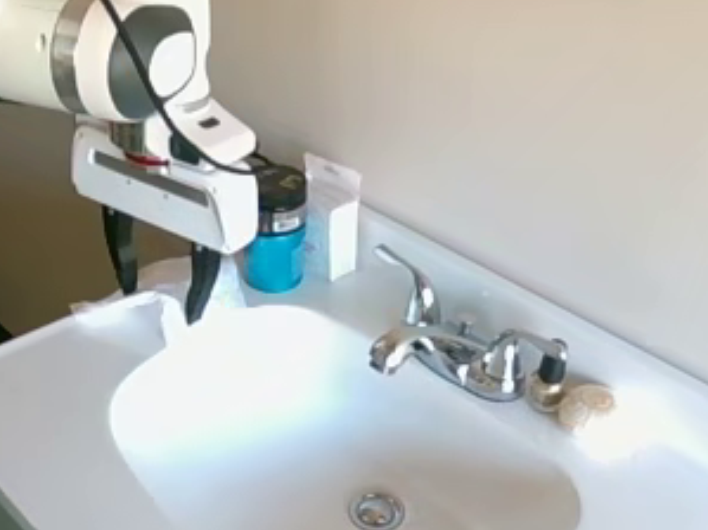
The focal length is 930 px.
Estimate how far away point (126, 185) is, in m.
0.850
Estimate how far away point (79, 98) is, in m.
0.677
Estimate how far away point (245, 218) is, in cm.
80.6
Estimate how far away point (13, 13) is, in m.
0.670
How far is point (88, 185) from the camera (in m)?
0.880
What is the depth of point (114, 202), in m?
0.869
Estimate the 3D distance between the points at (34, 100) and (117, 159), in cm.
15.3
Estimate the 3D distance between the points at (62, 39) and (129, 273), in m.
0.303
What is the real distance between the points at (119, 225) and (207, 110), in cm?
16.0
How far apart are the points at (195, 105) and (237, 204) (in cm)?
9.1
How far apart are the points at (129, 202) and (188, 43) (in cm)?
19.6
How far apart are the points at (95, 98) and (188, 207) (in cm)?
16.2
